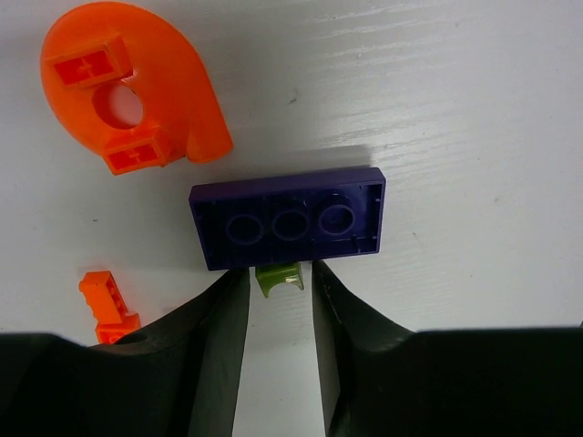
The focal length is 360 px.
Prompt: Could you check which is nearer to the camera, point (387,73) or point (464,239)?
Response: Point (387,73)

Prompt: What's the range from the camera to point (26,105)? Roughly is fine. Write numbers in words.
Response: Ten centimetres

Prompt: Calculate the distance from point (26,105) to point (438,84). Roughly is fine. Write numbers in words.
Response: Twelve centimetres

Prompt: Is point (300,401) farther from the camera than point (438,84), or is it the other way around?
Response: Point (300,401)

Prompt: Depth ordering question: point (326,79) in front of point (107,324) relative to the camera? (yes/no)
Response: Yes

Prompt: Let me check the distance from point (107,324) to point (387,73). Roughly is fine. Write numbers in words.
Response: Fifteen centimetres

